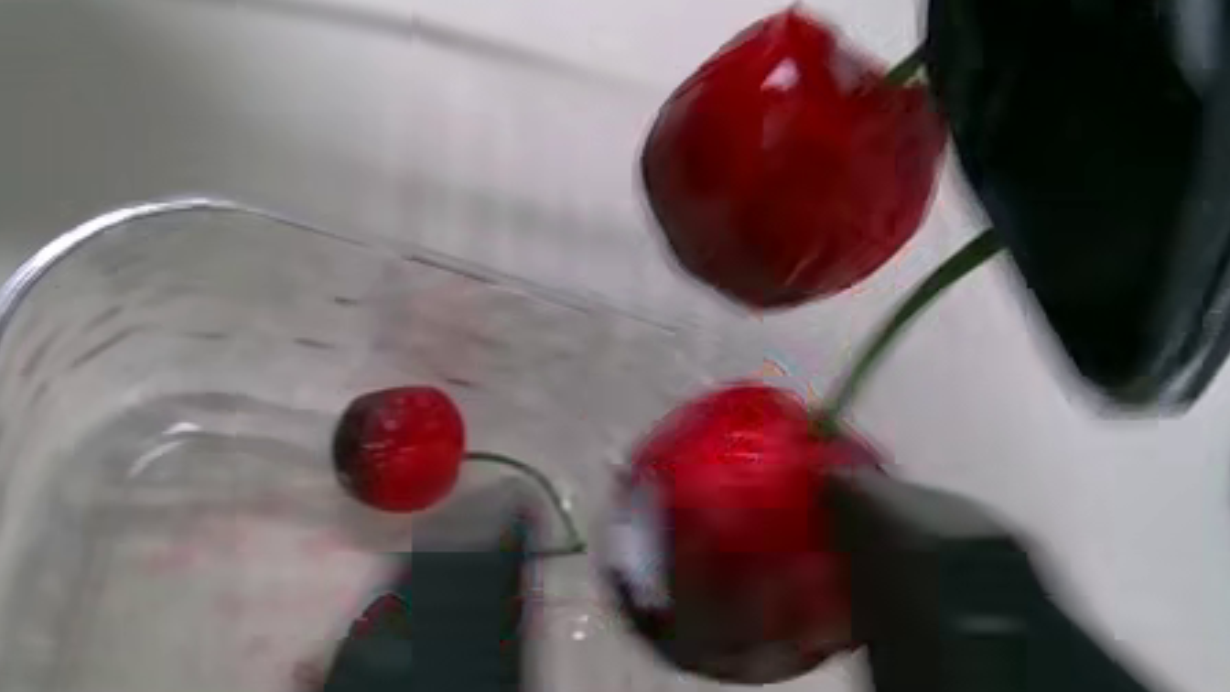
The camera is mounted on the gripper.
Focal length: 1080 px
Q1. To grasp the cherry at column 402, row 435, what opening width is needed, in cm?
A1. 3.0

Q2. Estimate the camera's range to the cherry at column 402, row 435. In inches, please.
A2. 9.8

